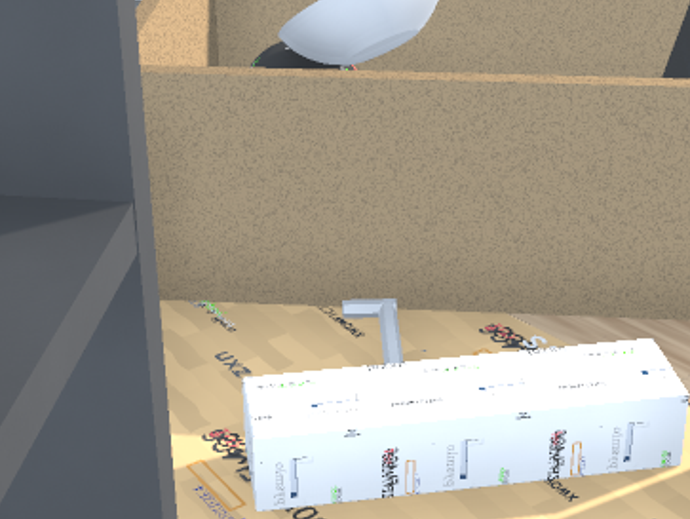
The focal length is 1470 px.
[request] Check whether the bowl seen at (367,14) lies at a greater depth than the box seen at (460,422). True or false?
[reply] true
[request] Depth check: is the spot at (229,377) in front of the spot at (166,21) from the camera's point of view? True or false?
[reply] true
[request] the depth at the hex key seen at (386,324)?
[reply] 690 millimeters
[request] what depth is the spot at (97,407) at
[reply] 420 millimeters
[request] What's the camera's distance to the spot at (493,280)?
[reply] 703 millimeters
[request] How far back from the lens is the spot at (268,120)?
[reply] 674 millimeters
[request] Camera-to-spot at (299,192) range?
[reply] 690 millimeters
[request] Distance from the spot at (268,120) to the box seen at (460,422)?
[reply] 180 millimeters
